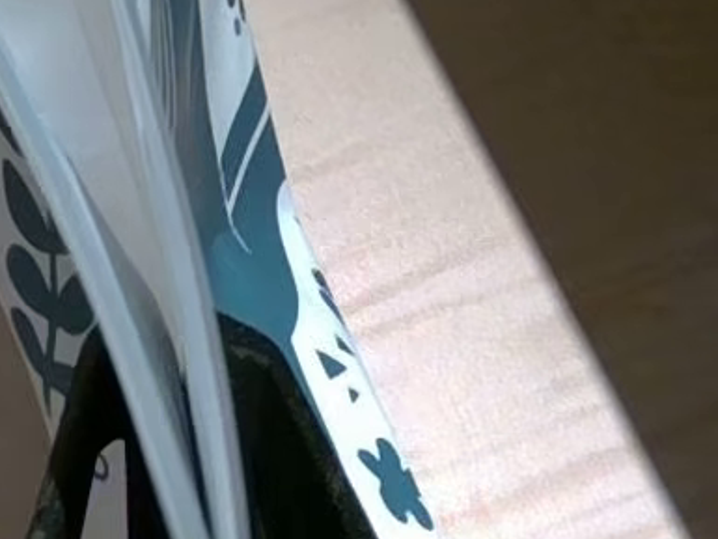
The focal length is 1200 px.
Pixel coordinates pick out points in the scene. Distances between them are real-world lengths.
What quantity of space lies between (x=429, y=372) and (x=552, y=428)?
0.108 feet

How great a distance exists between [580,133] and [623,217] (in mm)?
28

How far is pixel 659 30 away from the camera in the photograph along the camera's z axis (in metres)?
0.39

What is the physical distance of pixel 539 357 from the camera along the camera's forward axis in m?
0.33

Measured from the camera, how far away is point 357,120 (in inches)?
13.68

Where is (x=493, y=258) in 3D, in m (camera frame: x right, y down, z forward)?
(0.033, -0.002, 0.336)

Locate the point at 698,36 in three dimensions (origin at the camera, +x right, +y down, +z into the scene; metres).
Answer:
(0.095, -0.067, 0.390)

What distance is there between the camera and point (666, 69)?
38.1 cm

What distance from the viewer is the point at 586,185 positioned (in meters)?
0.35

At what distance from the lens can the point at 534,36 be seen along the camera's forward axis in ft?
1.24

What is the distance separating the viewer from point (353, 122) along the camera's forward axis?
34.7 centimetres

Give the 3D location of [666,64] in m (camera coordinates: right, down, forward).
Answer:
(0.085, -0.058, 0.382)

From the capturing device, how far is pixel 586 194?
35.3 cm

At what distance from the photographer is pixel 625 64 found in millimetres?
379
